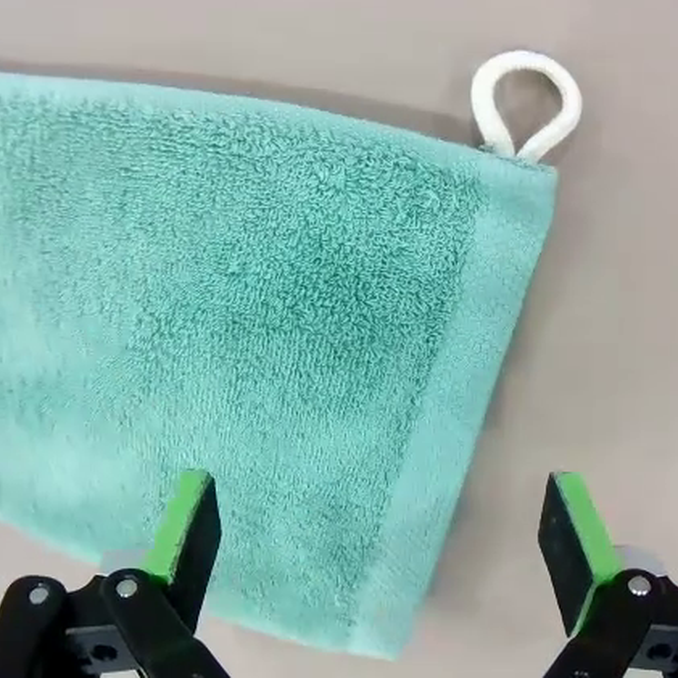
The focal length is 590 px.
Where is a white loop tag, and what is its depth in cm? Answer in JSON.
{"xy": [495, 134], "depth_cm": 14.5}
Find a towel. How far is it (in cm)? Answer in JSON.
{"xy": [137, 284], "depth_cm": 16.8}
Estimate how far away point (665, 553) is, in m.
0.181
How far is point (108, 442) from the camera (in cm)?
18.7
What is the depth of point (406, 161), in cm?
14.7
